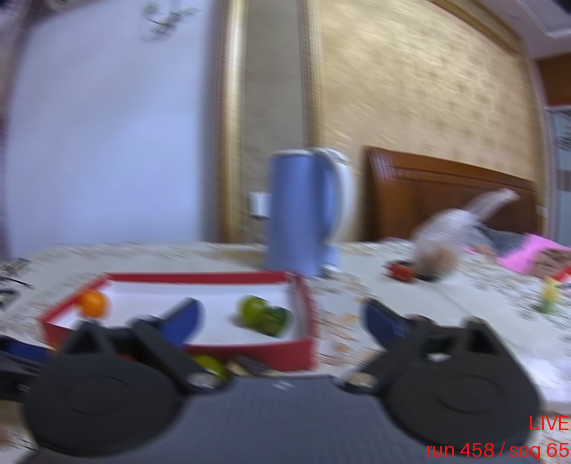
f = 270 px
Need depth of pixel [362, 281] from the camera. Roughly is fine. about 450 mm
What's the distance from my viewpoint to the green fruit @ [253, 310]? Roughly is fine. about 299 mm
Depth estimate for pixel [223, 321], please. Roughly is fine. about 317 mm
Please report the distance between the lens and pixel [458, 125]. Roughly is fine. about 1267 mm
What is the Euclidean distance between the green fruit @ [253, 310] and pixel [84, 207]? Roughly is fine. about 1092 mm
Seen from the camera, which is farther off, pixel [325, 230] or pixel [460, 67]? pixel [460, 67]
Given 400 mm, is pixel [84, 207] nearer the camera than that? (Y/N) N
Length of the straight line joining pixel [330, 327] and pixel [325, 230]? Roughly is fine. about 211 mm
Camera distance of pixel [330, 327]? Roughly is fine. about 307 mm
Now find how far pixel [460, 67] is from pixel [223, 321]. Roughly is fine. about 2019 mm
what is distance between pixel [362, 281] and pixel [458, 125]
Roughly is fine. about 1458 mm
